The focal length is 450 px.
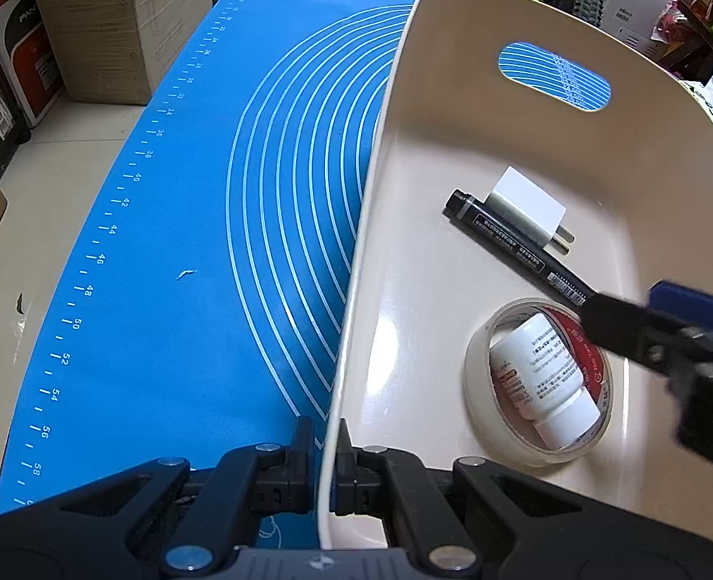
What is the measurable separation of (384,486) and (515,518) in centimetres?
3.2

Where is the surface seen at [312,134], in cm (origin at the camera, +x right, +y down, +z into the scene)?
(-2.8, -10.2, 28.2)

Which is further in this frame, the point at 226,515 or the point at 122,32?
the point at 122,32

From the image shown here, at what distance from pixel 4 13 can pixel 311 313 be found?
0.920 m

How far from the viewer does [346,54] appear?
13.01 inches

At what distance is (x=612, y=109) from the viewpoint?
248 mm

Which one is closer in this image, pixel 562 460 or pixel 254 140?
pixel 562 460

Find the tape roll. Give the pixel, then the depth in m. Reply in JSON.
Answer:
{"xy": [479, 390], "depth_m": 0.204}

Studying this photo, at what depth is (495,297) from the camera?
0.242 metres

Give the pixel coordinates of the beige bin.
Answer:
(382,126)

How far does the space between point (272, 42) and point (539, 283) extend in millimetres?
275

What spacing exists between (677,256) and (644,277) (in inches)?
1.37

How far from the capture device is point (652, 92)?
8.79 inches

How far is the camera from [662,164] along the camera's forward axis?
242 millimetres

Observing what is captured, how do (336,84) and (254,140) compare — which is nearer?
(254,140)

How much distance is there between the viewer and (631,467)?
211 mm

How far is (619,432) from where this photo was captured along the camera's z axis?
0.729ft

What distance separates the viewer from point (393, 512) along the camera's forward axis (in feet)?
0.267

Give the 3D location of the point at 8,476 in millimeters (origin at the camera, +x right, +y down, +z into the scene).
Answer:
(-171, 90, 157)
